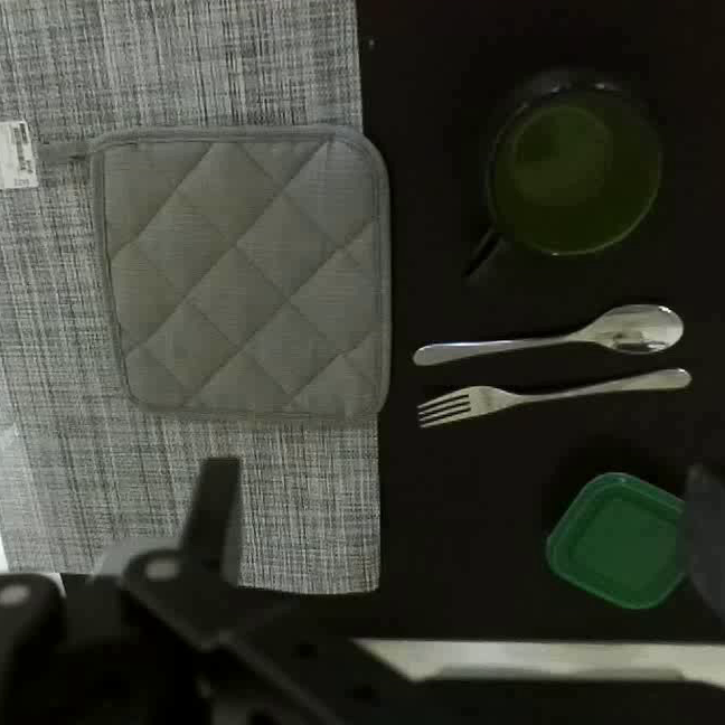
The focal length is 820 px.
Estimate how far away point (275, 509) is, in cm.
64.4
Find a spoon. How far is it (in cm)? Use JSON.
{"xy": [598, 332], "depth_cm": 53.7}
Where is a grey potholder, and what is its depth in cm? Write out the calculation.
Position in the image: (250, 274)
Endpoints: (238, 128), (242, 416)
Apparent span = sqrt((242 - 238)**2 + (416 - 128)**2) = 288 px
Physical span ~ 20.5 cm
Distance = focal length * physical span / apparent span = 820 * 20.5 / 288 = 58.4 cm
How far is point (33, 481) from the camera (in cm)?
67.7
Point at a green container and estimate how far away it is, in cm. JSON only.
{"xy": [618, 543], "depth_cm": 56.4}
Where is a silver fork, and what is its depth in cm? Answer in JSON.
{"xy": [534, 397], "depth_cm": 56.8}
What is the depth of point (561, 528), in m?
0.575
